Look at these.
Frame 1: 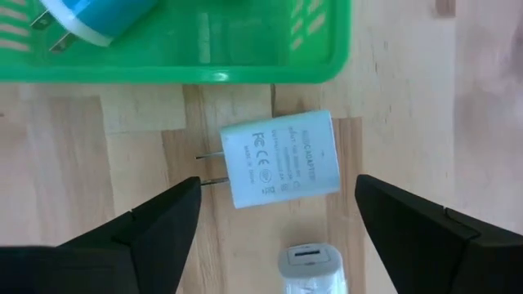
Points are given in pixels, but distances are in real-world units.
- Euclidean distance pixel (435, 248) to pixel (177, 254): 7.2 cm.
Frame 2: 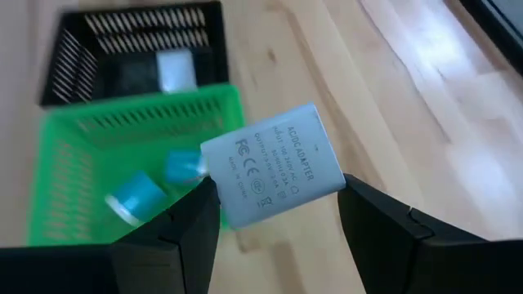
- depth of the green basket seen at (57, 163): 20.0 cm.
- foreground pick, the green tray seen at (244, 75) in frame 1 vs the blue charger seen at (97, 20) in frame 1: The green tray.
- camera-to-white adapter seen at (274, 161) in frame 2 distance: 9.6 cm.
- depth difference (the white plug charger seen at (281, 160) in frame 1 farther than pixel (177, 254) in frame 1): 2.7 cm.
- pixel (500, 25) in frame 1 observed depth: 12.2 cm.
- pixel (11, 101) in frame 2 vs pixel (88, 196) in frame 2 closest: Pixel (88, 196) in frame 2.
